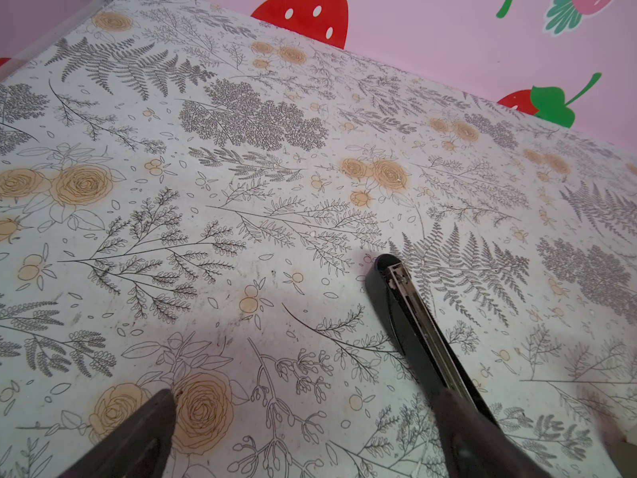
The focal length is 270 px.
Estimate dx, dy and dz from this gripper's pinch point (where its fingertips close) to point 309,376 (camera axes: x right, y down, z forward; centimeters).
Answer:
(-0.1, 3.1, 8.3)

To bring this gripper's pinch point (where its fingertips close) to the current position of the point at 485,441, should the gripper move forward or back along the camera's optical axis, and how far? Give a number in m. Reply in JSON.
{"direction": "back", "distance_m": 0.025}

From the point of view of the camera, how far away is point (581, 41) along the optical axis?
429 millimetres

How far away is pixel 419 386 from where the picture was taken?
19.0 centimetres

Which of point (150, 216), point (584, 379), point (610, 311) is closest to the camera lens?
point (150, 216)

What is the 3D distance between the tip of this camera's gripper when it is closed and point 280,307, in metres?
0.105

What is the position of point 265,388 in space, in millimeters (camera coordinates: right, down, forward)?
(-34, 88, 165)

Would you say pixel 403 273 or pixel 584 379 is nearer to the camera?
pixel 403 273

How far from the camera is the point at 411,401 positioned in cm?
18.3

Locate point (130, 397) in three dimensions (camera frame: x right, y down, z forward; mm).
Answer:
(-107, 85, 145)

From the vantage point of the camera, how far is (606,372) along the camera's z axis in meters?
0.238

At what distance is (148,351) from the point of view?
15.8cm

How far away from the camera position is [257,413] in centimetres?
15.6

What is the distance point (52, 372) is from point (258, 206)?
16.5cm

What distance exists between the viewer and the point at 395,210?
27.5 centimetres

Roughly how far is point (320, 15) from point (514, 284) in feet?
1.464

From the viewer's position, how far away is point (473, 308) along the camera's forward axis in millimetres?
237

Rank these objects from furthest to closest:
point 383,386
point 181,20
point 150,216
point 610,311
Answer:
point 181,20 > point 610,311 > point 150,216 > point 383,386

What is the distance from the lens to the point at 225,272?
0.197 metres

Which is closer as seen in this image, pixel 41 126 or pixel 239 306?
pixel 239 306

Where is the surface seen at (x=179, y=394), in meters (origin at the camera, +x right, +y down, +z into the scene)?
(-0.082, 0.086, 0.151)

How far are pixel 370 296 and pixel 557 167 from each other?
1.259 feet

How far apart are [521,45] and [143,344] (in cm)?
60.9

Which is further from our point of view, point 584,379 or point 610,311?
point 610,311

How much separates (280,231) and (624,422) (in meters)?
0.312

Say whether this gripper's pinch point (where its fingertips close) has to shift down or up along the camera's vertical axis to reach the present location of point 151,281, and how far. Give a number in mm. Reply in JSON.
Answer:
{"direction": "up", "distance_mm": 27}

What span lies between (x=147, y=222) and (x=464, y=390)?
0.810ft
